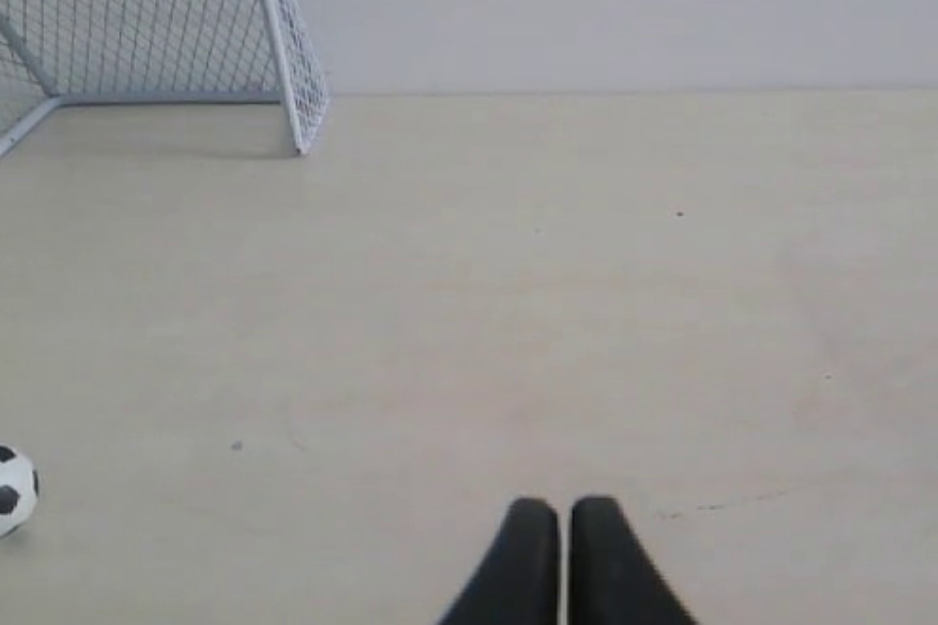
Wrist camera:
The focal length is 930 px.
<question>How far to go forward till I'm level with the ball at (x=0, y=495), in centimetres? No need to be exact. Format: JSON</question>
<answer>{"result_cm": 18}</answer>
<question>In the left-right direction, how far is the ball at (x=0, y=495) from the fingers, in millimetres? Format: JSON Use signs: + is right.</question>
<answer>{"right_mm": -196}</answer>
